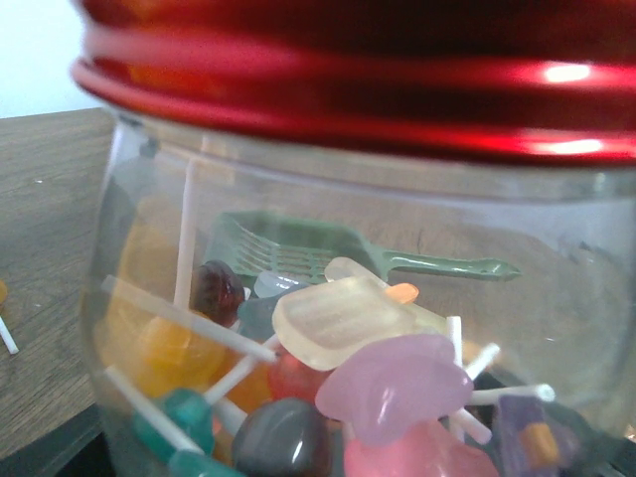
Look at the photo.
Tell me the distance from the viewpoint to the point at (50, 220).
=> 23.9 cm
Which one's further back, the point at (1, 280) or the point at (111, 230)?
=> The point at (111, 230)
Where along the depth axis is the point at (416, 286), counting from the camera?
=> 22.6 cm
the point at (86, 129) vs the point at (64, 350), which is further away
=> The point at (86, 129)
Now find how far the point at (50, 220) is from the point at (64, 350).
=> 12.4 cm
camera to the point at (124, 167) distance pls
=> 30.2 cm
